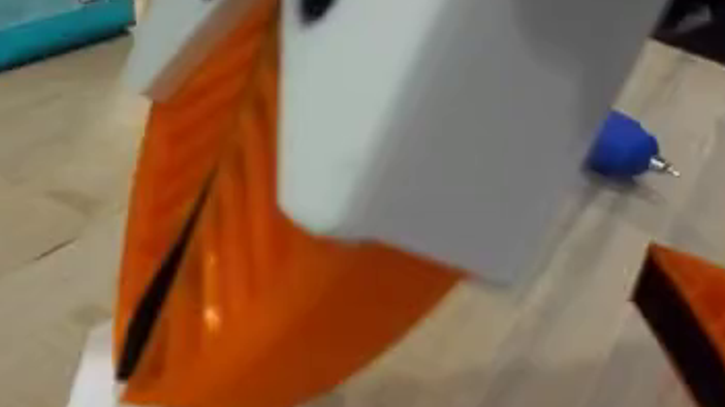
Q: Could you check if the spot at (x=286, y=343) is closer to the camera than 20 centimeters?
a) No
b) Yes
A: b)
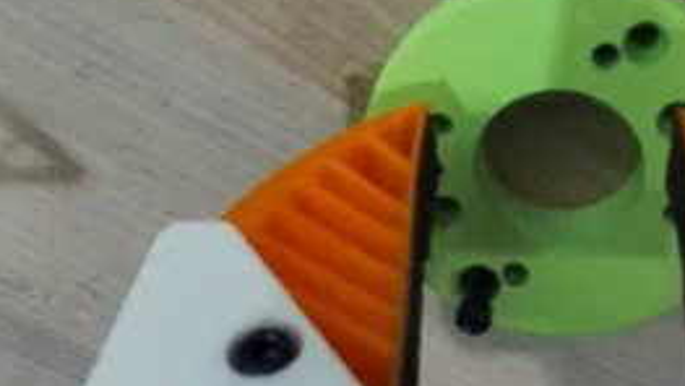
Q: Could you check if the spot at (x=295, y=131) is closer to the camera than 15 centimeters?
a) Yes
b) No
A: b)
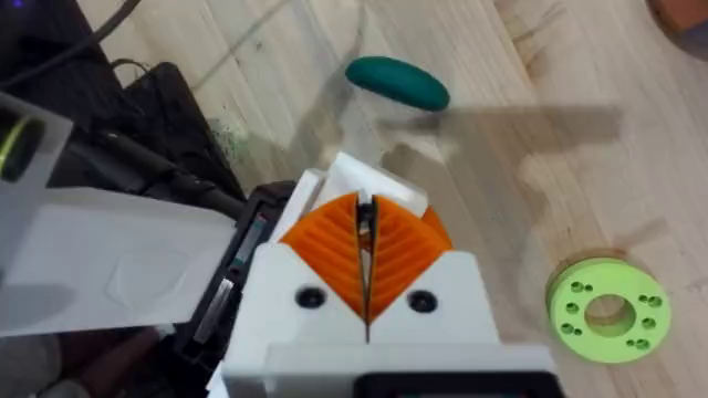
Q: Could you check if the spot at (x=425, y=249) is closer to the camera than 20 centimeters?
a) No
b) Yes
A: b)
